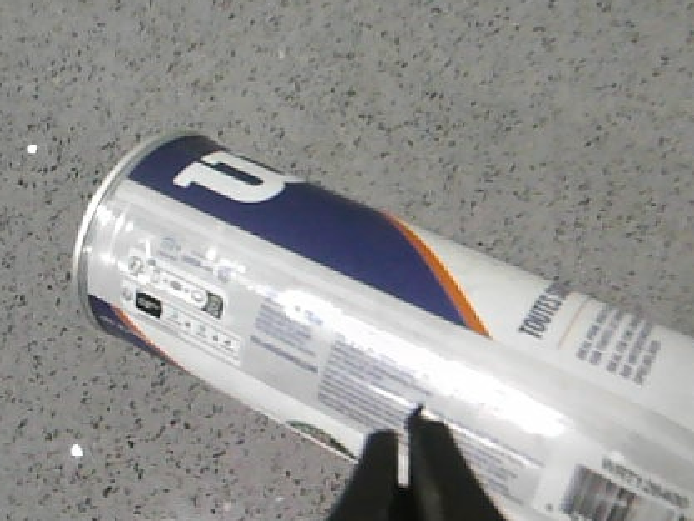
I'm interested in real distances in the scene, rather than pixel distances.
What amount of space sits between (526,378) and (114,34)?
280 mm

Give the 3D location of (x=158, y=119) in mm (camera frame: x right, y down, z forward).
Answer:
(-80, -61, 358)

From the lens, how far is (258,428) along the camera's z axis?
0.972 feet

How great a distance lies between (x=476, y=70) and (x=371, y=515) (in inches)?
10.54

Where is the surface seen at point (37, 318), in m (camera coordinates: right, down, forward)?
(-0.123, 0.023, 0.336)

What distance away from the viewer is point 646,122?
304 millimetres

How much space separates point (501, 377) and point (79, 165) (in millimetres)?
242

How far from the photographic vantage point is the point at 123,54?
1.232ft

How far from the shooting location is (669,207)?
0.950 feet

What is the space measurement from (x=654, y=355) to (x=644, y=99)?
159 millimetres

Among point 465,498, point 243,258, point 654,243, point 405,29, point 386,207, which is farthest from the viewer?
point 405,29

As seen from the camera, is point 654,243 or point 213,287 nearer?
point 213,287

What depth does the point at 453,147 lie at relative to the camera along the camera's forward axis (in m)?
0.320

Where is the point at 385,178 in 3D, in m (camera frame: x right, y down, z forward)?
(0.015, -0.032, 0.321)

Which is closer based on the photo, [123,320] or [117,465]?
[123,320]

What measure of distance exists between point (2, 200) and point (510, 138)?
216 millimetres

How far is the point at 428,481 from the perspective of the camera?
0.311ft

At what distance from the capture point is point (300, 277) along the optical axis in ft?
0.661

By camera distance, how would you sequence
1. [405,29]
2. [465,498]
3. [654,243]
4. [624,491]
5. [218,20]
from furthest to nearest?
[218,20] > [405,29] > [654,243] > [624,491] > [465,498]

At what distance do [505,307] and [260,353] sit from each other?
6.2cm

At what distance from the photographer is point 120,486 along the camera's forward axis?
30.1 cm

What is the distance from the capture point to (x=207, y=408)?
30.4 centimetres

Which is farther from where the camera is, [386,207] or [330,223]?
[386,207]
